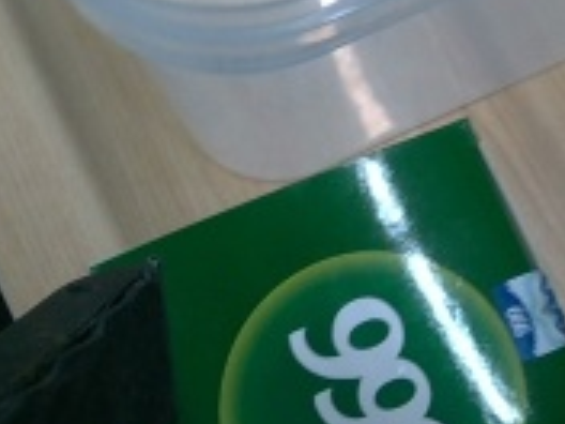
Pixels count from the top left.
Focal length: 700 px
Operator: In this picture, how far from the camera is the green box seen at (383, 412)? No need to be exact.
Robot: 12 cm.
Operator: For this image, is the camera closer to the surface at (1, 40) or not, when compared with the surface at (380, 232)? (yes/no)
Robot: No.
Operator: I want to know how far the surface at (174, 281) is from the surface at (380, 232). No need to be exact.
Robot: 4 cm.
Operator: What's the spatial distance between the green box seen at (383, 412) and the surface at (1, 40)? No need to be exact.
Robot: 17 cm.
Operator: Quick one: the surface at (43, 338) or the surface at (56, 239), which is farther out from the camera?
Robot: The surface at (56, 239).
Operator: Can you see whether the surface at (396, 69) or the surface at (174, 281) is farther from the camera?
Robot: The surface at (396, 69).
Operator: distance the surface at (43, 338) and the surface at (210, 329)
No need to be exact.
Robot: 6 cm.
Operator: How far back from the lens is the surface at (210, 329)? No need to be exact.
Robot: 13 cm.
